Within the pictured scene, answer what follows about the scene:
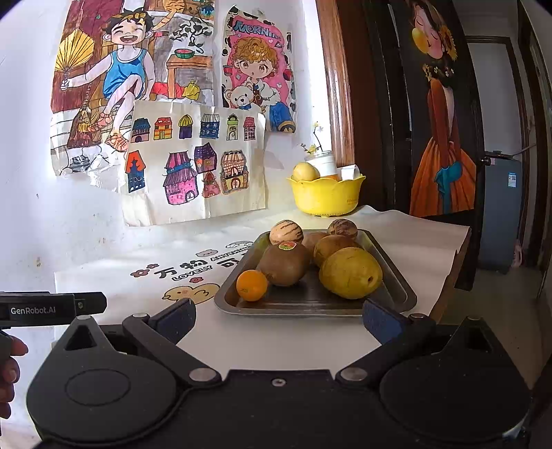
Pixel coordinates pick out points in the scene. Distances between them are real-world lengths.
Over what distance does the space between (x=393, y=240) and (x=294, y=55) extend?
641 millimetres

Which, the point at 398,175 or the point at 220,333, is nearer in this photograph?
the point at 220,333

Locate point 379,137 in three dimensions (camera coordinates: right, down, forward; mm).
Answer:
(358, -356, 816)

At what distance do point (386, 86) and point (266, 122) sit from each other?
20.16 inches

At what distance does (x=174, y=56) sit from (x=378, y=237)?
0.58 m

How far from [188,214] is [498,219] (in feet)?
6.06

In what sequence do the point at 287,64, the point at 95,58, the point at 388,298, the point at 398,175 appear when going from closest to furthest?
1. the point at 388,298
2. the point at 95,58
3. the point at 287,64
4. the point at 398,175

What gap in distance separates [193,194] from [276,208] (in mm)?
260

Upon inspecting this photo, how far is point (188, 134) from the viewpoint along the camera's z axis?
50.1 cm

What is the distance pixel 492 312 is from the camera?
3.415 ft

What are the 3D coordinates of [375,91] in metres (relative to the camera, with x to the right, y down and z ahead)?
(0.344, -0.519, 0.763)

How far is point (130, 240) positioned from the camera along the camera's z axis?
0.46 meters

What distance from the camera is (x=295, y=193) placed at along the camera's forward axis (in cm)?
66.5

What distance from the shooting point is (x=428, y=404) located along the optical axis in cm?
4.0

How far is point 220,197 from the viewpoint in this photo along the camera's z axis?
583mm

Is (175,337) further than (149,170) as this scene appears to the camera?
No

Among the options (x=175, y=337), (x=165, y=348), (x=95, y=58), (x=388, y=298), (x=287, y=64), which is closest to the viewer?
(x=165, y=348)

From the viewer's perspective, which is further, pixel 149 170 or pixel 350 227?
pixel 149 170

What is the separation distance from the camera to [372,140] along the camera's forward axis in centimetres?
78.4

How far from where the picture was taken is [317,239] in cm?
34.9

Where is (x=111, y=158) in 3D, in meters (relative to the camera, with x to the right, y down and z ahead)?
(-0.321, -0.154, 0.406)

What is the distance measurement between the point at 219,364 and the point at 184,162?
448 mm

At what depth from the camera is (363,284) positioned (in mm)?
237
